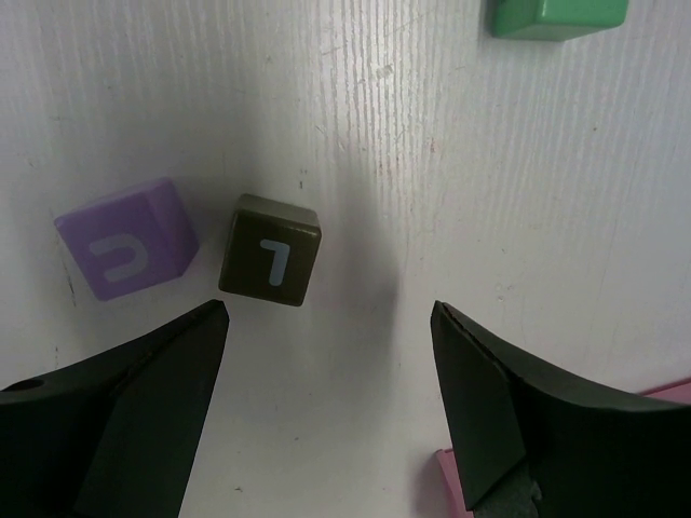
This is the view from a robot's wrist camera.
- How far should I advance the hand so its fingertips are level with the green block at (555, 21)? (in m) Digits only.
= 0.056
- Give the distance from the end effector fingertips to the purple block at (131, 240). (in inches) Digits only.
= 2.7
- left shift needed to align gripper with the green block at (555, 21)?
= No.
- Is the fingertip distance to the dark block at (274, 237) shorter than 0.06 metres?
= Yes.
